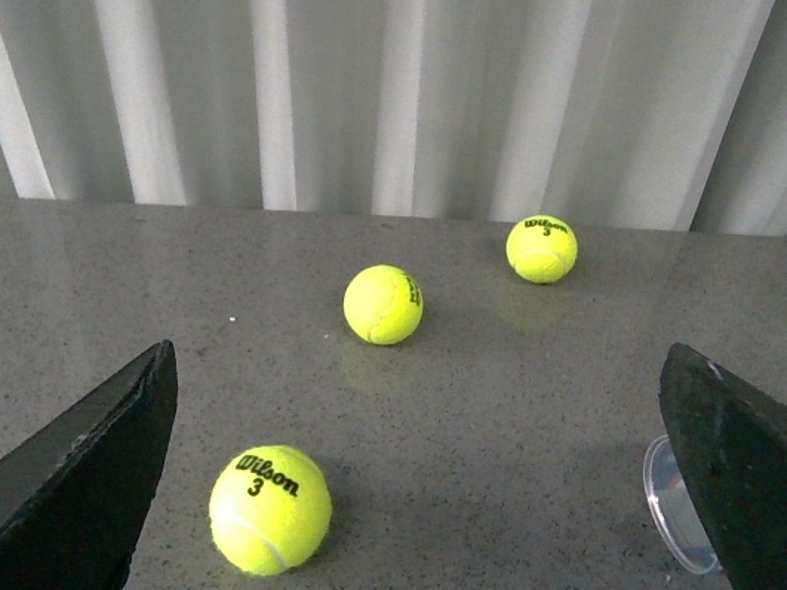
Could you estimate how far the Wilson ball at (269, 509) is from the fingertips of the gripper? approx. 9.8 in
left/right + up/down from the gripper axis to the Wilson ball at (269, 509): left 2.2 in / down 8.2 in
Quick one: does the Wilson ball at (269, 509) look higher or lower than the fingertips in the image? lower
